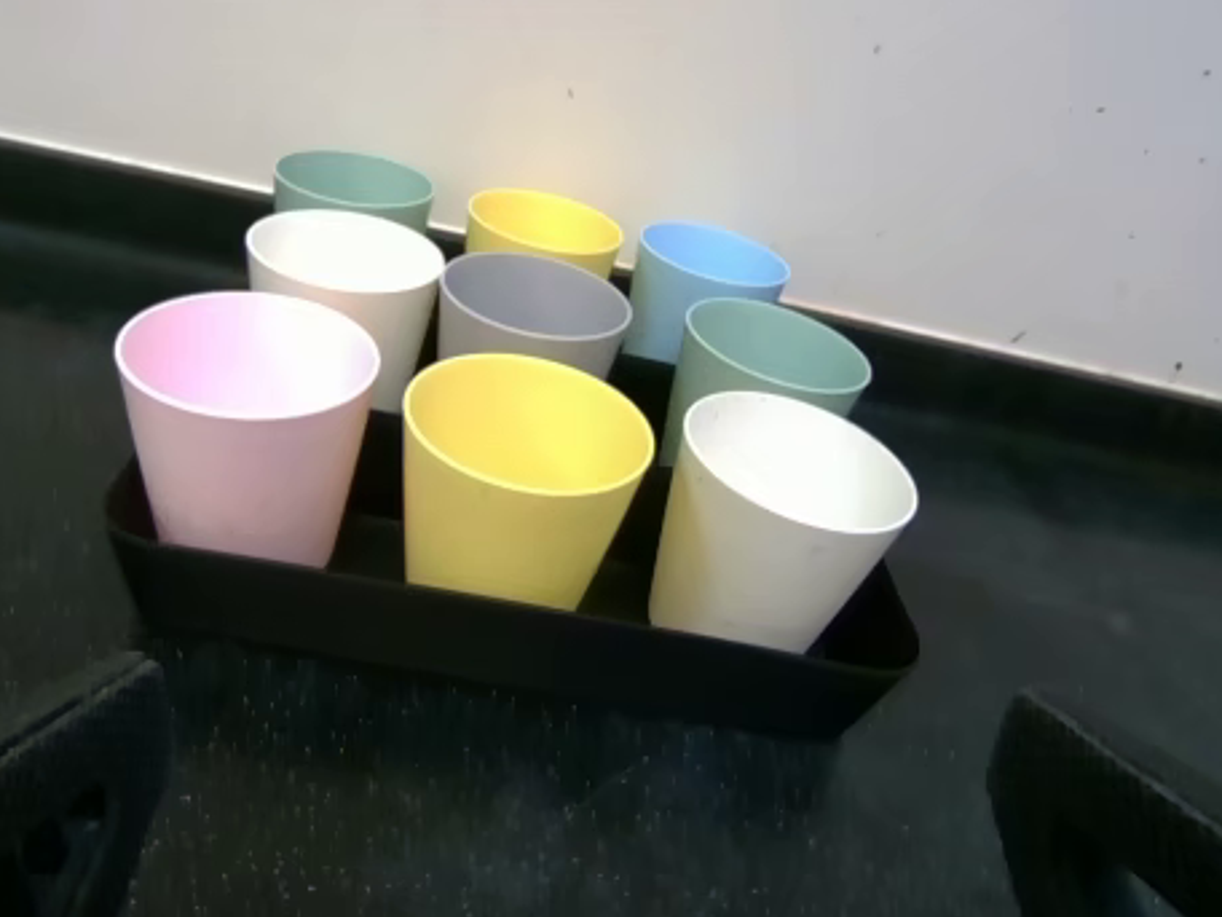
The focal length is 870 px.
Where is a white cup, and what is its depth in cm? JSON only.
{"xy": [783, 553], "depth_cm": 25.4}
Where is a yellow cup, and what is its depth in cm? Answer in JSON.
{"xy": [529, 438], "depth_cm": 29.3}
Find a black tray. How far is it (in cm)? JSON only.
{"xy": [344, 612], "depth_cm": 26.5}
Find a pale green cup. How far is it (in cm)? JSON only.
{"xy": [743, 325], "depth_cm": 36.9}
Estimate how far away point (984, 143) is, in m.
0.447
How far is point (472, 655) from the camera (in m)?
0.274
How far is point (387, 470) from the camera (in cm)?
33.4
